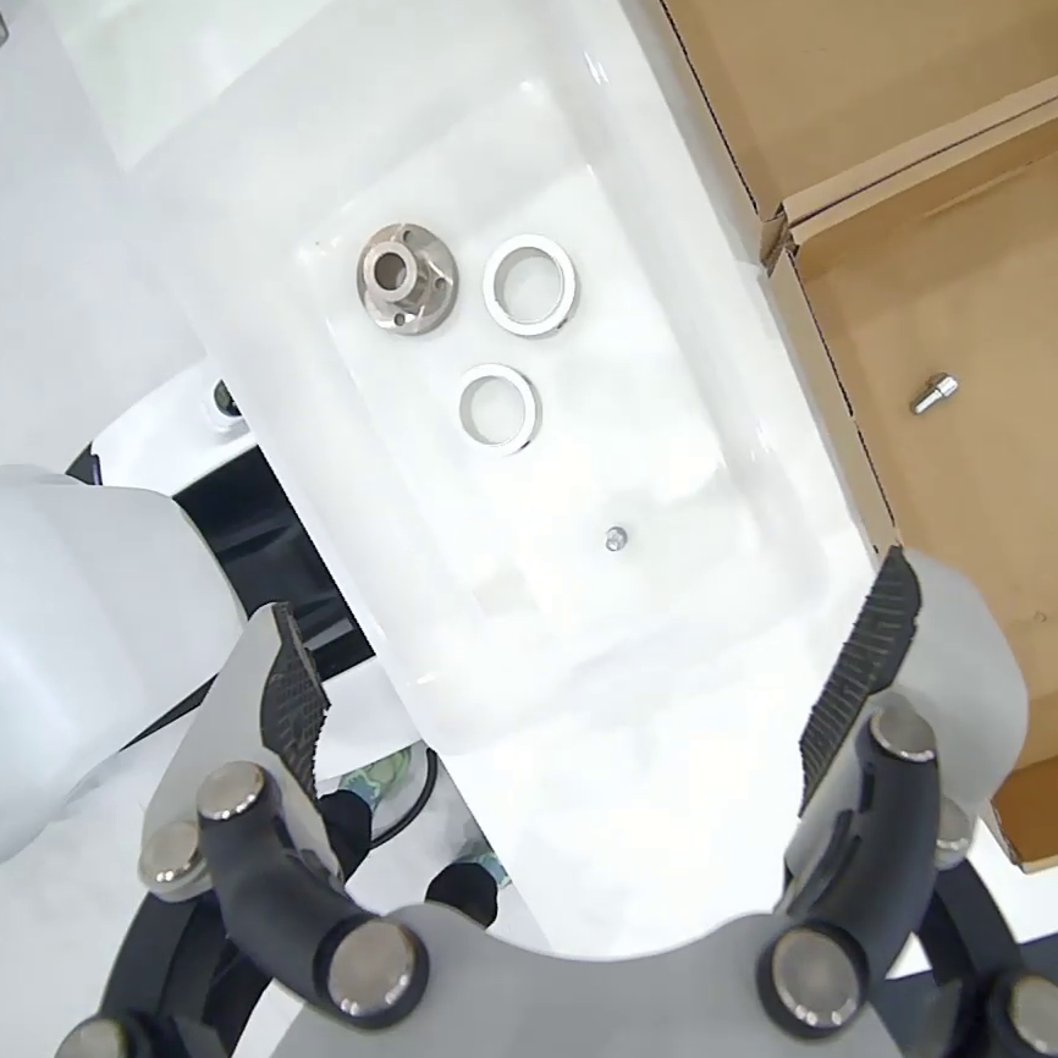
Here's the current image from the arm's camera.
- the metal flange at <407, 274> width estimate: 5.1 centimeters
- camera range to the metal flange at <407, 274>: 29.7 centimeters
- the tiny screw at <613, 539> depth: 33.6 centimeters
